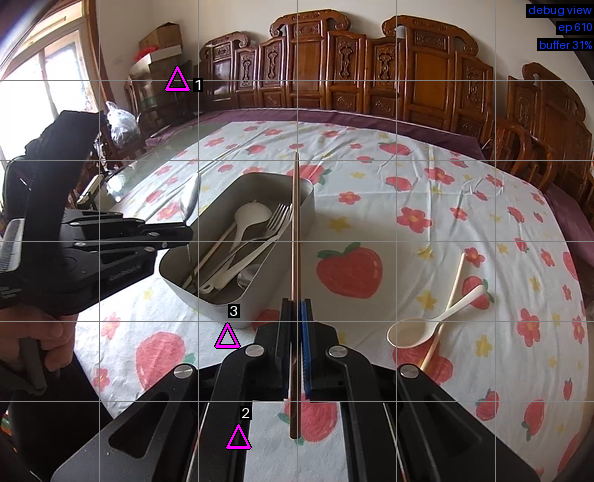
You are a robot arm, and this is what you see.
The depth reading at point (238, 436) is 4.2 centimetres.
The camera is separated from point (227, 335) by 21.9 centimetres.
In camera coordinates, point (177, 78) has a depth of 118.4 centimetres.
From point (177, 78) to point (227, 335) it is 188.1 centimetres.
